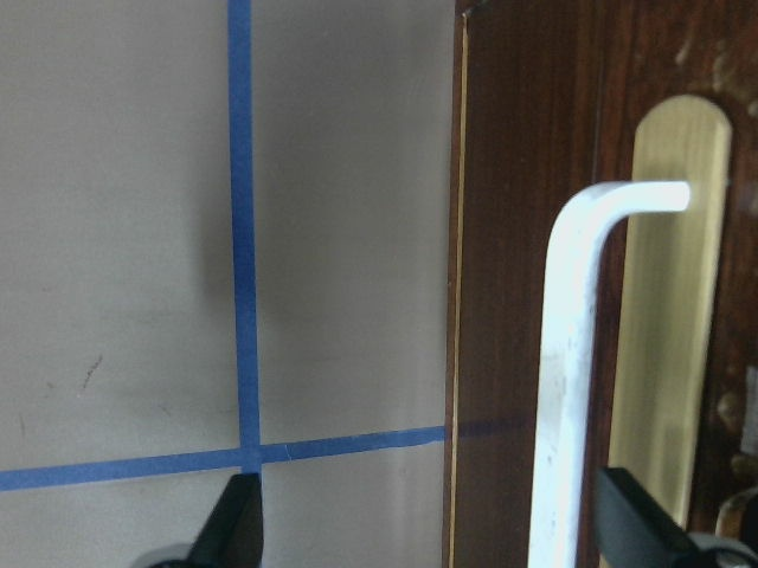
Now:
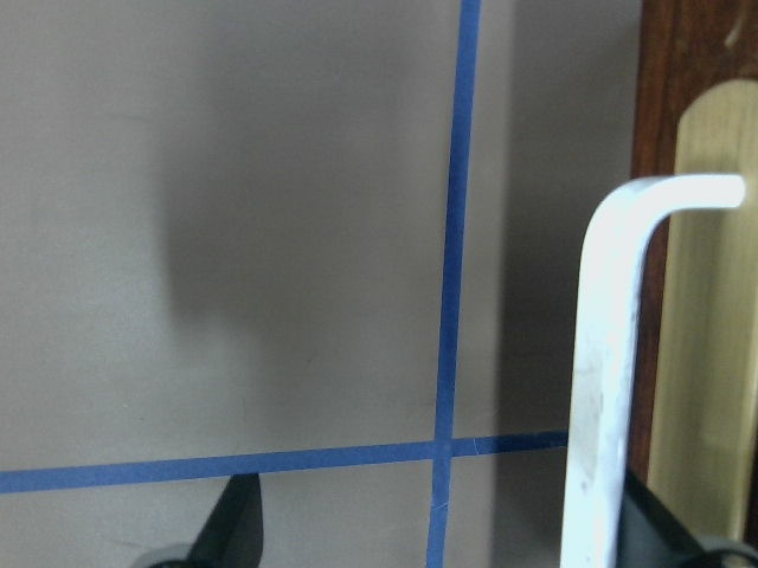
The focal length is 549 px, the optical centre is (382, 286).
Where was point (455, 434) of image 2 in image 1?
[263, 441]
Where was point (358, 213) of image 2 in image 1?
[129, 221]
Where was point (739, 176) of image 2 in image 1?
moved
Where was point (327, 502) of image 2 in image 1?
[127, 513]
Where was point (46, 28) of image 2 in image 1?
out of view
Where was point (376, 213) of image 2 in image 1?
[150, 220]
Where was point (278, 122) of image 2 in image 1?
[28, 129]
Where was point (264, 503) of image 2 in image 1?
[57, 516]
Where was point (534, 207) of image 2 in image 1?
[332, 207]
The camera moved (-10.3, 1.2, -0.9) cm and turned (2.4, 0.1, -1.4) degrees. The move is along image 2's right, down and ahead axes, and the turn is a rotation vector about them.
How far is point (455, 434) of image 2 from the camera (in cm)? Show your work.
In image 1: (263, 441)
Lens distortion: small
Without the rotation = (263, 441) rotated by (-2.4, -0.1, 1.4) degrees = (256, 463)
Disparity in x = 256 - 455 = -199 px
Pixels from centre = 256 - 382 = -126 px
Depth = (focal length * move right - pixels from centre * move ahead) / disparity = (549 * (-10.3) - (-126) * (-0.9)) / (-199) = (-5654.7 - 113.4) / (-199) = -5768.1 / (-199) = 29.0 cm
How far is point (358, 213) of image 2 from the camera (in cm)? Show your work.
In image 1: (129, 221)
Lens distortion: small
Without the rotation = (129, 221) rotated by (-2.4, -0.1, 1.4) degrees = (130, 238)
Disparity in x = 130 - 358 = -228 px
Pixels from centre = 130 - 382 = -252 px
Depth = (focal length * move right - pixels from centre * move ahead) / disparity = (549 * (-10.3) - (-252) * (-0.9)) / (-228) = (-5654.7 - 226.8) / (-228) = -5881.5 / (-228) = 25.8 cm
